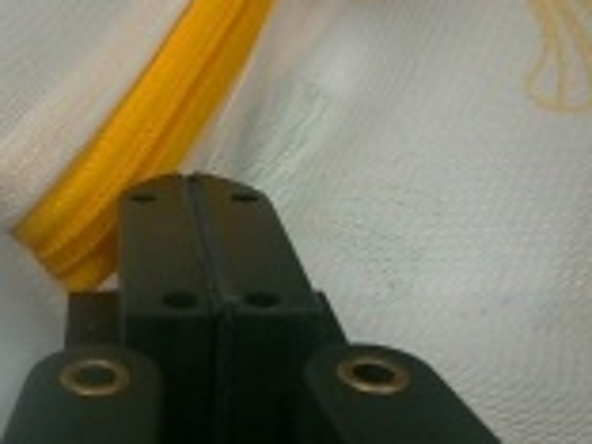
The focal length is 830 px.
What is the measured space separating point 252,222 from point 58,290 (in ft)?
0.088

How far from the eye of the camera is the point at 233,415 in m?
0.078

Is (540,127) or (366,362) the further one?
(540,127)

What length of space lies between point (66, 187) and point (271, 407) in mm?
41

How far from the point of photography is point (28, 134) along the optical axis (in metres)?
0.102

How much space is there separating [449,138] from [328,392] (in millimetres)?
70

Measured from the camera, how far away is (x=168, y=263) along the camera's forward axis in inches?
3.37

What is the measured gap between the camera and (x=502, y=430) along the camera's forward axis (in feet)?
0.345

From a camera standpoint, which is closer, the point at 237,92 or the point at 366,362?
the point at 366,362

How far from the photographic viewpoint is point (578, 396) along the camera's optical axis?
0.115 m

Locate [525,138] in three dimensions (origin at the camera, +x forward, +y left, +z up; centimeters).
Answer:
(13.1, -3.3, 1.2)

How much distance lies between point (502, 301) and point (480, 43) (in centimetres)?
4.3

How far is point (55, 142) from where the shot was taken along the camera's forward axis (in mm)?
103

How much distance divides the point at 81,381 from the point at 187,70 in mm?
63

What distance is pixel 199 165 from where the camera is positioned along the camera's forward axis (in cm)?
11.8

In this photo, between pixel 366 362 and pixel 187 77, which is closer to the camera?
pixel 366 362

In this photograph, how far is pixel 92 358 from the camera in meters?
0.071

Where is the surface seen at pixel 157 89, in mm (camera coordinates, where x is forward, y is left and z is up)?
(114, 19, 18)

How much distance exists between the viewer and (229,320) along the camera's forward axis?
7.5 centimetres

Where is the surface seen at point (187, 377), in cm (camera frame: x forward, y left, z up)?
(7.7, 1.0, -1.5)
